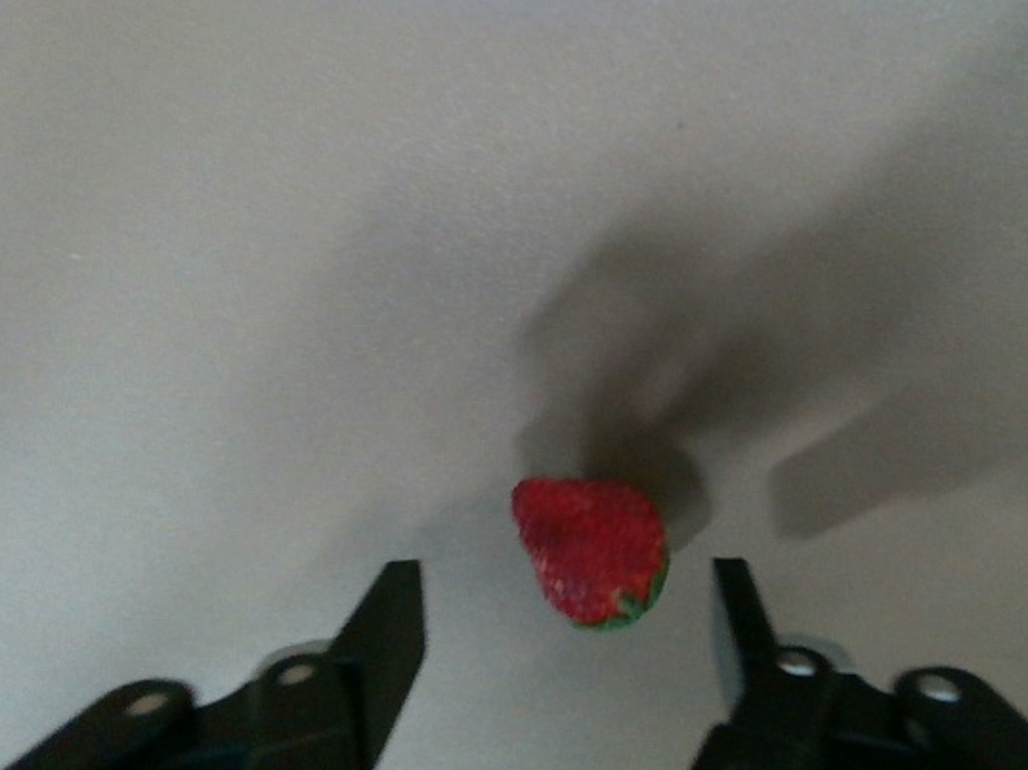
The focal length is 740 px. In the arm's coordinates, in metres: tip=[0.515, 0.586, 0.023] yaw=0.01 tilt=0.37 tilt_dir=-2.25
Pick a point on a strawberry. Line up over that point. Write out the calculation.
Strawberry: pixel (591, 553)
Where the gripper would land: (586, 542)
Error right in the picture ≈ 0.008 m
Error up in the picture ≈ 0.018 m
Picture right, in the arm's axes = (cos(yaw), sin(yaw)) = (cos(0.01), sin(0.01)) = (1.000, 0.010)
Picture up, in the arm's axes = (-sin(yaw), cos(yaw)) = (-0.010, 1.000)
Move = error right × picture right + error up × picture up = 0.008 × (1.000, 0.010) + 0.018 × (-0.010, 1.000) = (0.008, 0.018) m
Target = tip + move = (0.515, 0.586) + (0.008, 0.018) = (0.523, 0.604) m
Length of the move = √(0.008² + 0.018²) = 0.01970 m
Lined up before the move (within 0.02 m)? 0.01970 < 0.02, so yes
